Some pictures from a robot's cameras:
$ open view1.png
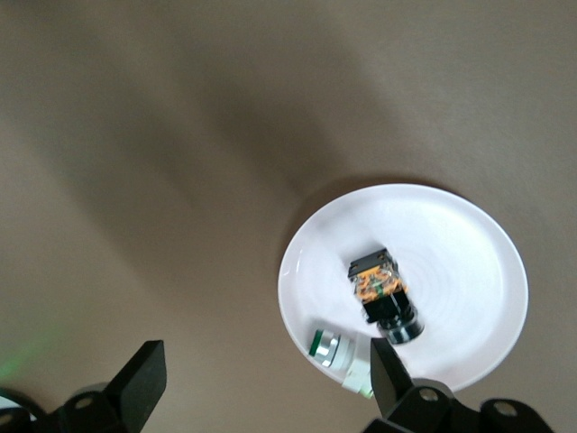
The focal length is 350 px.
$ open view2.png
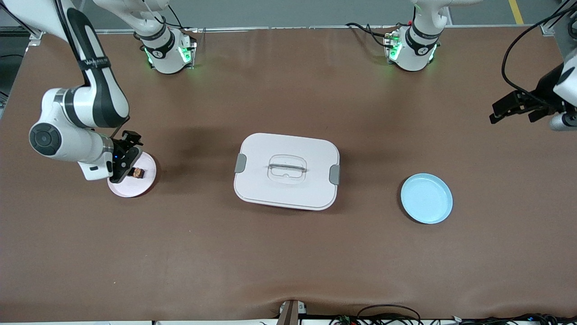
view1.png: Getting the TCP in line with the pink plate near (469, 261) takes 15 cm right and 2 cm up.
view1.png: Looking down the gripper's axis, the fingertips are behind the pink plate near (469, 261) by 10 cm.
